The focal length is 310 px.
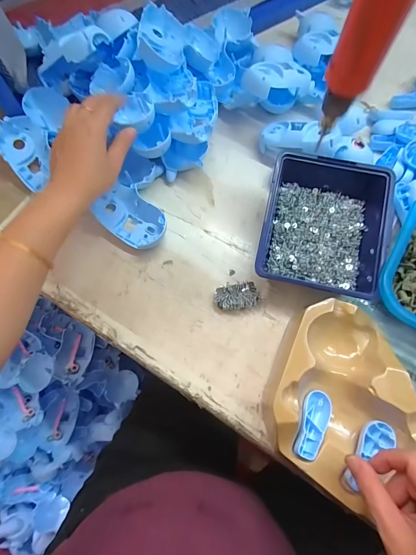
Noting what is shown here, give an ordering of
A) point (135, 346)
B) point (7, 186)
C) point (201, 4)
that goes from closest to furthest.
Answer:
point (135, 346), point (7, 186), point (201, 4)

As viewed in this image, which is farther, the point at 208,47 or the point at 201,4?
the point at 201,4

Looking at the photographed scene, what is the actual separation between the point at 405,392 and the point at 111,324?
0.335 metres

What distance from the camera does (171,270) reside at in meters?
0.419

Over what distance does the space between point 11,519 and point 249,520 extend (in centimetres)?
64.3

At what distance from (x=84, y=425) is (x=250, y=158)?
2.161 feet

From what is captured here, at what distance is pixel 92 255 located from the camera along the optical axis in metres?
0.421

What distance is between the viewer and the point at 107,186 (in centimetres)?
35.3

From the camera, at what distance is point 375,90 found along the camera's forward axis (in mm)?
528

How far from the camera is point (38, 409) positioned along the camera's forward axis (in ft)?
2.053

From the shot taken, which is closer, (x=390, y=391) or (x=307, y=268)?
(x=390, y=391)

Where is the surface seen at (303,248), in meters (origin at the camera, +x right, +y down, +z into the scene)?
(0.126, -0.038, 0.411)

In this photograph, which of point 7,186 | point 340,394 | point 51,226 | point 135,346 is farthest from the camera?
point 7,186

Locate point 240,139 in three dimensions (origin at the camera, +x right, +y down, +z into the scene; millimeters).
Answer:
(53, -223, 501)

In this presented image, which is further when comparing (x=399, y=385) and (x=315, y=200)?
(x=315, y=200)

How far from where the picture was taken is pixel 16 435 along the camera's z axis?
23.75 inches

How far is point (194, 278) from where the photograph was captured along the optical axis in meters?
0.416

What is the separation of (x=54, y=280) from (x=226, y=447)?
390 millimetres

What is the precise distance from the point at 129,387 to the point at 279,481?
340 millimetres

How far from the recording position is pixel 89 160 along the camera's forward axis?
328mm

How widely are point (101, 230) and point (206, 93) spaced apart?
259mm

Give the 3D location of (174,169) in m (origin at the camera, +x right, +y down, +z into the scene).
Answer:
(-0.050, -0.160, 0.462)

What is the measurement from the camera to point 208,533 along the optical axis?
0.287 m
